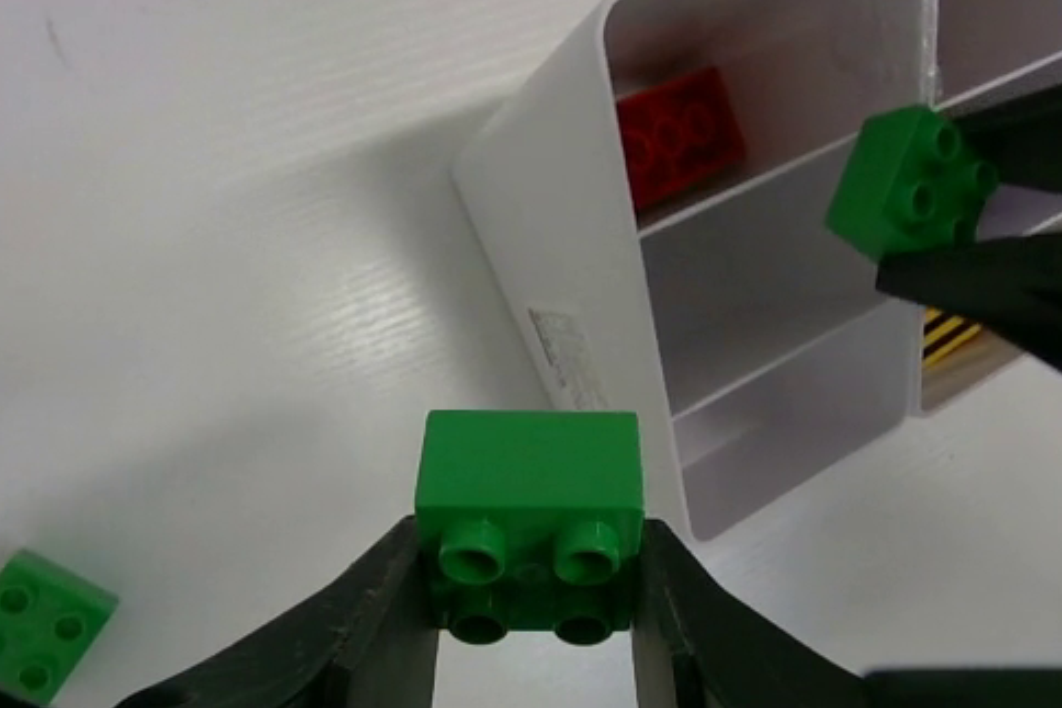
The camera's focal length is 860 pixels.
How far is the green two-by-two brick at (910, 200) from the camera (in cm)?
19.9
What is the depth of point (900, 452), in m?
0.379
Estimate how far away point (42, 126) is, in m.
0.250
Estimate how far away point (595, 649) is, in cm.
32.9
